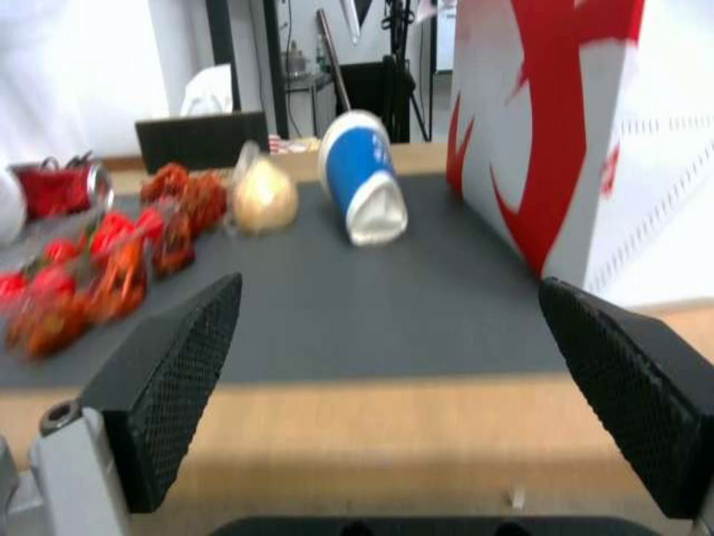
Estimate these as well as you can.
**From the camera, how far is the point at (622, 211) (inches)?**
Around 8.6 inches.

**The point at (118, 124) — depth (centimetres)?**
Around 75.4 centimetres.

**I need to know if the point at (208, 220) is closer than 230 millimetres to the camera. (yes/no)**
No.

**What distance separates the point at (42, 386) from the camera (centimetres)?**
Around 23.5 centimetres.

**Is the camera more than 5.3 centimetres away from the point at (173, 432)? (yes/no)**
Yes.

